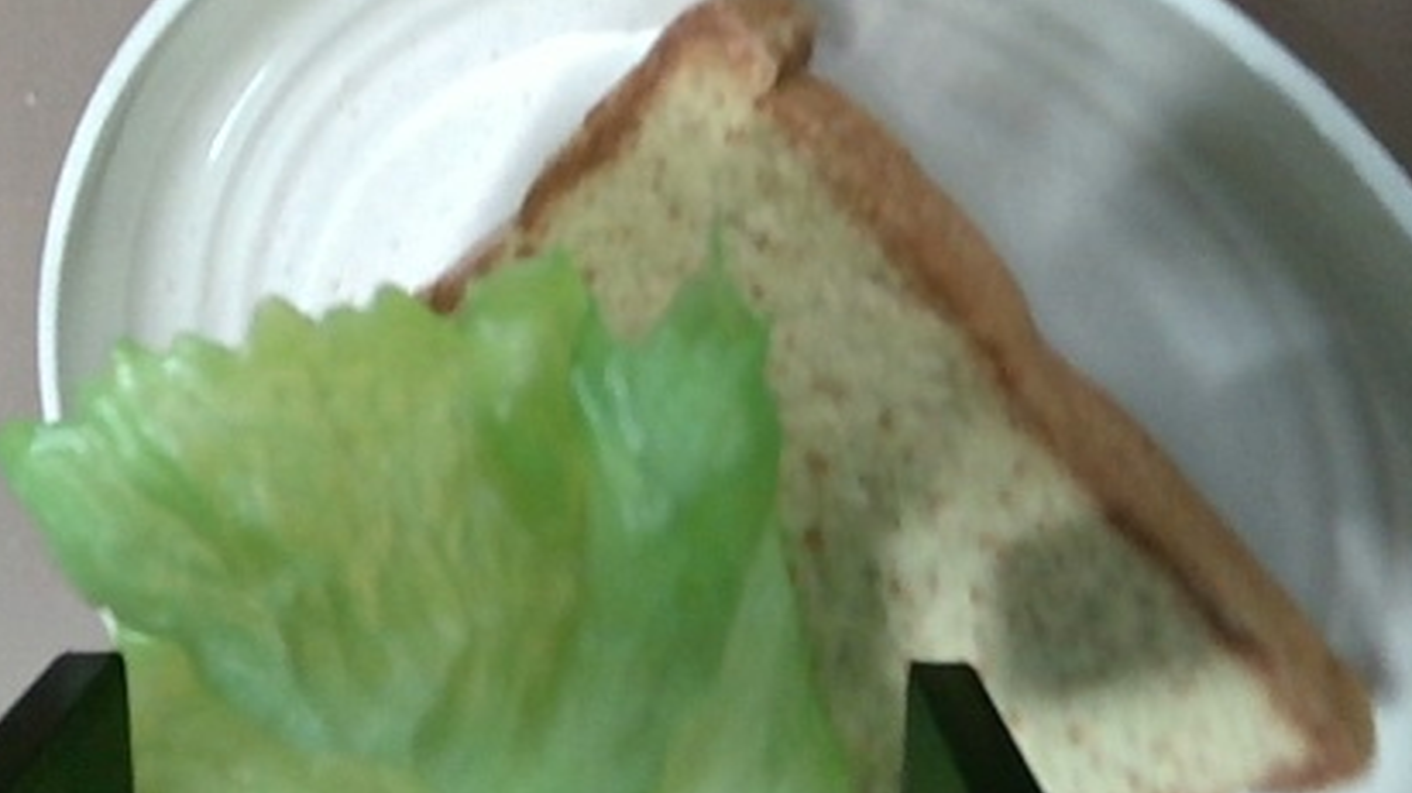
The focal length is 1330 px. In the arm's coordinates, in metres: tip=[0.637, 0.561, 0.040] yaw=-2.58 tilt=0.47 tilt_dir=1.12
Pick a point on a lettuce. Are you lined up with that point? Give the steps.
Lettuce: pixel (486, 750)
Going straight down, the gripper lands at: (532, 691)
Error right in the image ≈ 0.007 m, ignoring height (the point only appears left of the landing spot because of the viewpoint)
Error up in the image ≈ 0.012 m, ignoring height (the point only appears below the landing spot because of the viewpoint)
Image right, in the arm's axes = (cos(yaw), sin(yaw)) = (cos(-2.58), sin(-2.58)) = (-0.846, -0.533)
Image up, in the arm's axes = (-sin(yaw), cos(yaw)) = (0.533, -0.846)
Move = error right × image right + error up × image up = 0.007 × (-0.846, -0.533) + 0.012 × (0.533, -0.846) = (0.000, -0.014) m
New position = tip + move = (0.637, 0.561) + (0.000, -0.014) = (0.637, 0.547) m
Distance to move = √(0.000² + (-0.014)²) = 0.014 m
Lined up (within 0.02 m)? 0.014 < 0.02, so yes
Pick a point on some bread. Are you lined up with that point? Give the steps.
Bread: pixel (980, 513)
Going straight down, the gripper lands at: (532, 691)
Error right in the image ≈ 0.049 m
Error up in the image ≈ 0.025 m
Image right, in the arm's axes = (cos(yaw), sin(yaw)) = (cos(-2.58), sin(-2.58)) = (-0.846, -0.533)
Image up, in the arm's axes = (-sin(yaw), cos(yaw)) = (0.533, -0.846)
Move = error right × image right + error up × image up = 0.049 × (-0.846, -0.533) + 0.025 × (0.533, -0.846) = (-0.028, -0.047) m
New position = tip + move = (0.637, 0.561) + (-0.028, -0.047) = (0.609, 0.514) m
Distance to move = √((-0.028)² + (-0.047)²) = 0.055 m
Lined up (within 0.02 m)? 0.055 ≥ 0.02, so no
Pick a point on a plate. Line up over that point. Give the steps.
Plate: pixel (341, 97)
Going straight down, the gripper lands at: (532, 691)
Error right in the image ≈ -0.039 m
Error up in the image ≈ 0.065 m
Image right, in the arm's axes = (cos(yaw), sin(yaw)) = (cos(-2.58), sin(-2.58)) = (-0.846, -0.533)
Image up, in the arm's axes = (-sin(yaw), cos(yaw)) = (0.533, -0.846)
Move = error right × image right + error up × image up = -0.039 × (-0.846, -0.533) + 0.065 × (0.533, -0.846) = (0.068, -0.034) m
New position = tip + move = (0.637, 0.561) + (0.068, -0.034) = (0.705, 0.527) m
Distance to move = √(0.068² + (-0.034)²) = 0.076 m
Lined up before the move (within 0.02 m)? 0.076 ≥ 0.02, so no
